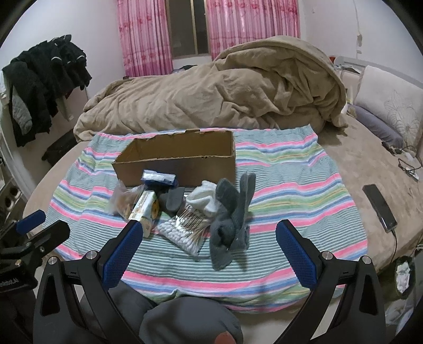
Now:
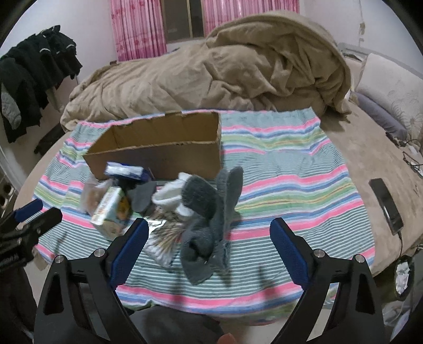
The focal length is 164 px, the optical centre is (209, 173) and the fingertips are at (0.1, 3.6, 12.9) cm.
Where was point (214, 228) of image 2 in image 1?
[236, 219]
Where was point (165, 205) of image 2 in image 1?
[196, 204]
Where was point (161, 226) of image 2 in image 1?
[191, 222]
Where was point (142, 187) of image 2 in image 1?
[173, 191]
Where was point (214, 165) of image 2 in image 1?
[230, 175]
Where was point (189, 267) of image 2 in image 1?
[216, 252]
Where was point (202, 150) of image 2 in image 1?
[220, 163]
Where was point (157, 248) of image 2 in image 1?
[188, 239]
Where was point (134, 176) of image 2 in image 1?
[168, 182]
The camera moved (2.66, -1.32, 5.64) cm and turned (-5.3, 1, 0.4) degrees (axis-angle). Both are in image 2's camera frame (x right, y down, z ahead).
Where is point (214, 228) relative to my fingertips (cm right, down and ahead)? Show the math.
In image 1: (236, 219)
Lens distortion: small
Corrected for the turn = (236, 219) rotated by (5.3, -1, -0.4) degrees = (233, 203)
Shift in y = 203 - 228 = -25 px
Pixels from centre = 203 - 173 = 30 px
Depth = (focal length × move down - pixels from centre × move ahead) / shift = (164 × (-1.32) - 30 × 5.64) / (-25) = (-216.48 - 169.2) / (-25) = -385.68 / (-25) = 15.4 cm
Right of the camera ≈ 0.6 cm
Down from the camera ≈ 5.3 cm
From the fingertips = (right, down, depth) - fingertips = (0.6, 5.3, 15.4) - (0.1, 3.6, 12.9) = (0.5, 1.7, 2.5) cm
Between the fingers? no
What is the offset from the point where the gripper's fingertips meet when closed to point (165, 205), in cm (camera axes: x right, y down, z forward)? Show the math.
In image 1: (196, 204)
Lens distortion: too large to triangulate
Depth ≈ 17.2 cm
Right of the camera ≈ -4.7 cm
Down from the camera ≈ 3.5 cm
From the fingertips = (right, down, depth) - fingertips = (-4.7, 3.5, 17.2) - (0.1, 3.6, 12.9) = (-4.8, -0.1, 4.3) cm
Between the fingers? no
